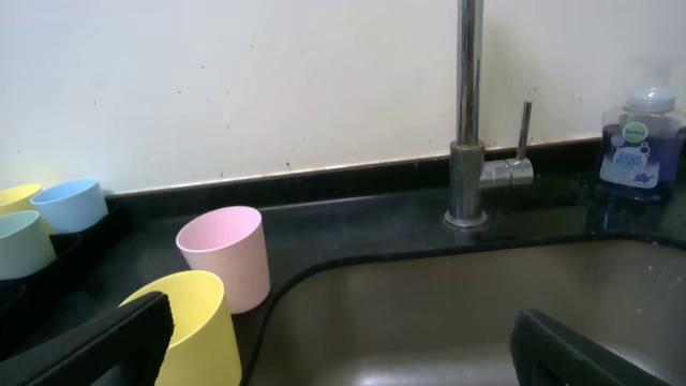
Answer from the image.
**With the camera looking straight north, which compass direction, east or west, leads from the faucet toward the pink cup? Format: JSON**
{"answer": "west"}

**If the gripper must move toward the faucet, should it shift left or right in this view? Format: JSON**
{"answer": "right"}

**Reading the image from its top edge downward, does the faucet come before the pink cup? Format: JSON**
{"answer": "yes"}

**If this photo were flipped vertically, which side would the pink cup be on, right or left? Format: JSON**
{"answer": "left"}

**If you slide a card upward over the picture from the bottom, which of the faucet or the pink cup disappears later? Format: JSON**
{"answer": "the faucet"}

